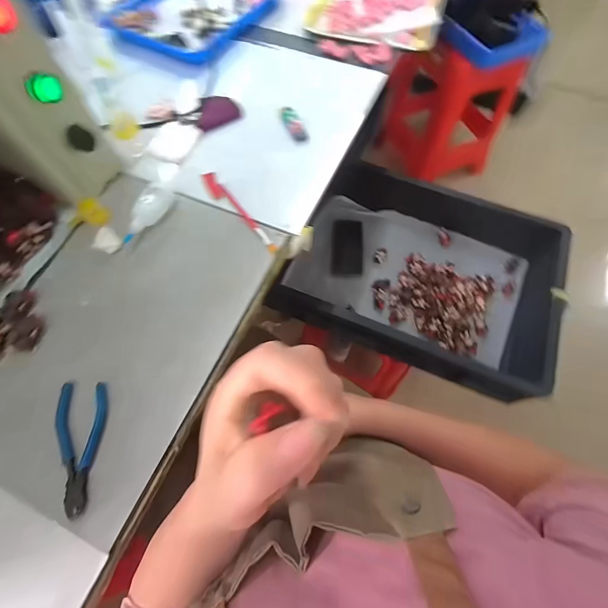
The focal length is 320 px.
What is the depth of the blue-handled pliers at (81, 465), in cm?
34.0
